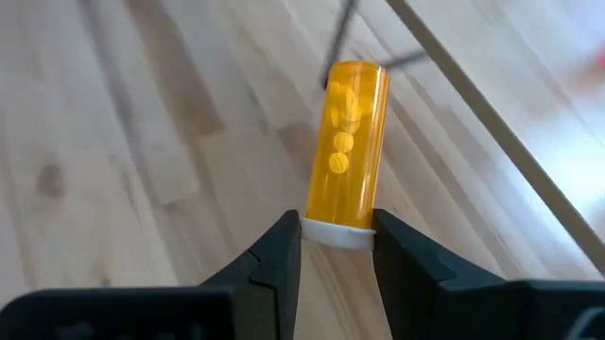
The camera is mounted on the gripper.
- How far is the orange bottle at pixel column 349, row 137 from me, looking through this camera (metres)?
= 0.101
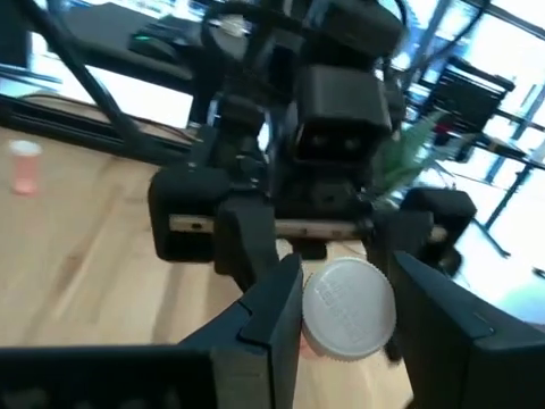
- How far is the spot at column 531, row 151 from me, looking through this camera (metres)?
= 2.503
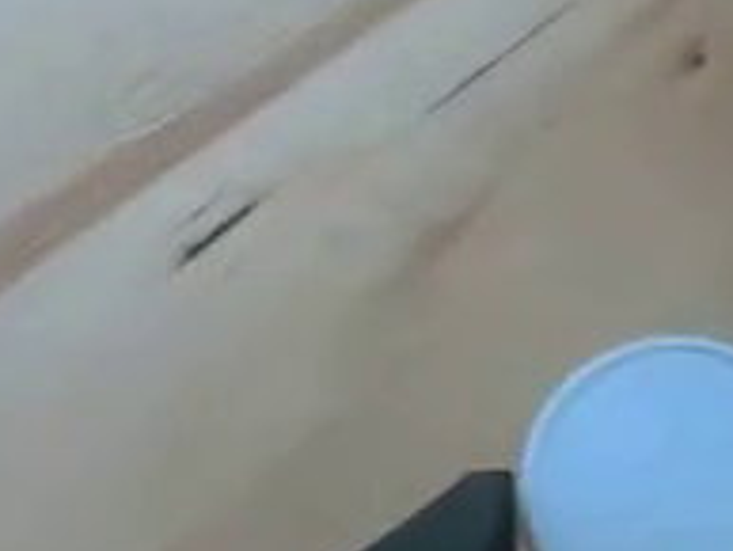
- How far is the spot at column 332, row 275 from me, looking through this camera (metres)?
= 0.171
